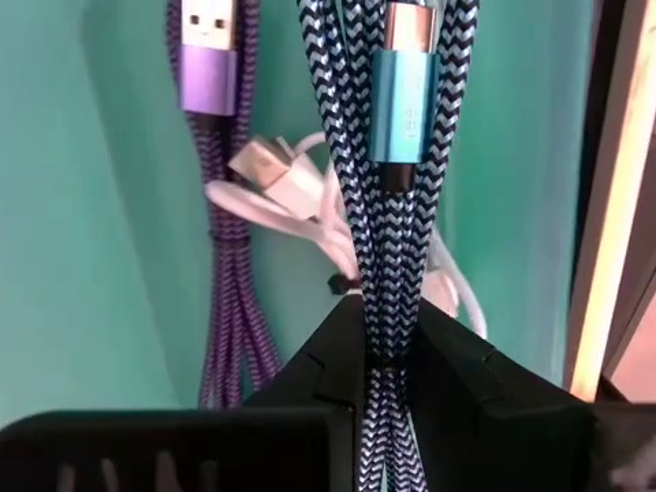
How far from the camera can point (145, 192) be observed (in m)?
0.144

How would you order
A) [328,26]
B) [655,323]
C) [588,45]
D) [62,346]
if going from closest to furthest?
[328,26], [588,45], [62,346], [655,323]

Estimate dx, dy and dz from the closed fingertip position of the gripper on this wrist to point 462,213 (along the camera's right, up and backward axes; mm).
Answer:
(29, 28, -35)

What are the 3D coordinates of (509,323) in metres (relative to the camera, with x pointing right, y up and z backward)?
(0.065, -0.028, -0.156)

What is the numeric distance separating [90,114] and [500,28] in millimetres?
125

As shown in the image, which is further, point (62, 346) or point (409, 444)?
point (62, 346)

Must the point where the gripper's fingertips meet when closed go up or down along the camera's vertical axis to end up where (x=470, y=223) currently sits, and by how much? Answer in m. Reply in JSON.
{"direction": "up", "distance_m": 0.025}

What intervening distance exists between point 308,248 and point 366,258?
0.068 meters

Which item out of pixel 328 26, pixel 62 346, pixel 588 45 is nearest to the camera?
pixel 328 26

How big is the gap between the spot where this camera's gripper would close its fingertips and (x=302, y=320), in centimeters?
5.4

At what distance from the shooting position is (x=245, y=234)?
0.133 metres

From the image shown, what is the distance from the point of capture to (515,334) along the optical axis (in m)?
0.158

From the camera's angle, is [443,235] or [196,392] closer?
[443,235]

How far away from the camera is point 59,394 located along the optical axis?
6.63 inches

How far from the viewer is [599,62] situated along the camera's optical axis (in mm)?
128

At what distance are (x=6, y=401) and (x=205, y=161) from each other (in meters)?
0.128

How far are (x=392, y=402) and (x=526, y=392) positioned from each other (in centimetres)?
3.2

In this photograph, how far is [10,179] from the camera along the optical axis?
0.142 meters

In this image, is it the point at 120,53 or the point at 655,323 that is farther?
the point at 655,323

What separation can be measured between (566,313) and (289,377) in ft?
0.422

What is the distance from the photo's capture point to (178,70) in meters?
0.107

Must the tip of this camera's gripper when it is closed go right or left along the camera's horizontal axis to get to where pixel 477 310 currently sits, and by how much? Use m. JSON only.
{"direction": "right", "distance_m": 0.032}

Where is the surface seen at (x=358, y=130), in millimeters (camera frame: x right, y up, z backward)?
(5, 19, -75)

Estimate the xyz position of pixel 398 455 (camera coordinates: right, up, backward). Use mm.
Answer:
(14, -42, -88)

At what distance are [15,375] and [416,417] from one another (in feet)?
0.502

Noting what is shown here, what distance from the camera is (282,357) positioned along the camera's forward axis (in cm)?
16.0

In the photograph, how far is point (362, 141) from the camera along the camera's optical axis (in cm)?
7.5
